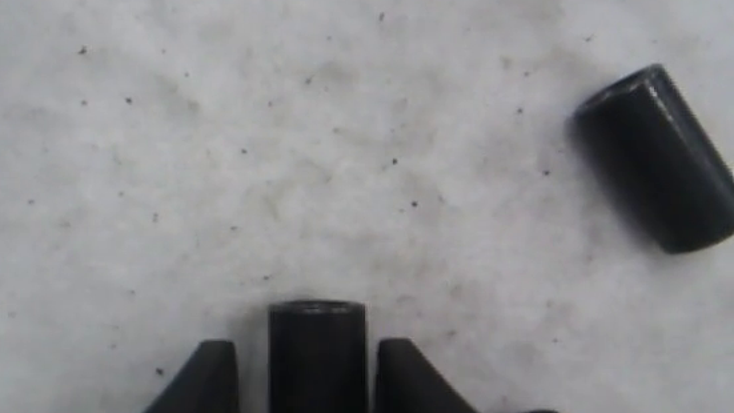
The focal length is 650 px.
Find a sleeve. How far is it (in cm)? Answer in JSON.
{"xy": [320, 411], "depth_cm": 10.8}
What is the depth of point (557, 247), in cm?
13.2
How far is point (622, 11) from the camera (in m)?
0.136
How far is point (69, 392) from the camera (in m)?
0.118
